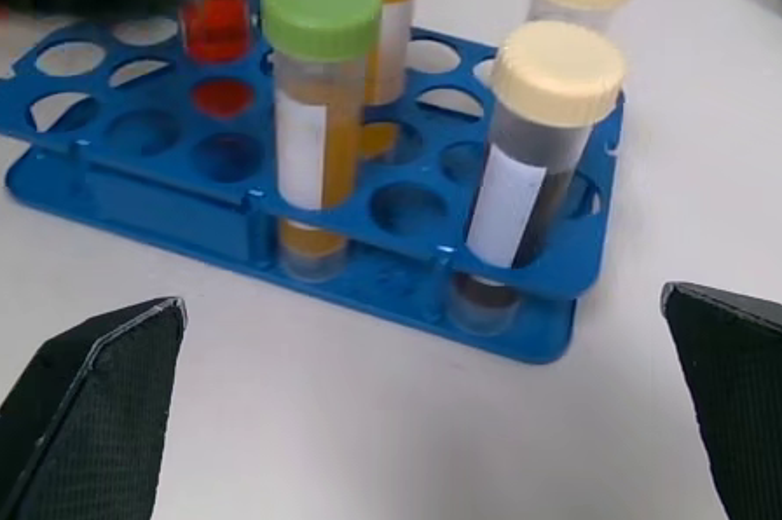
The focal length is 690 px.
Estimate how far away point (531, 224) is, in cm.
21.9
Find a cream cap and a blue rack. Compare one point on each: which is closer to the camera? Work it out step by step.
Cream cap: at (555, 70), depth: about 18.3 cm
Blue rack: at (133, 164), depth: about 24.9 cm
Depths: 18.3 < 24.9
Closer to the camera: cream cap
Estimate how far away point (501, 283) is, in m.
0.233
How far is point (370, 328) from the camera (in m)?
0.266
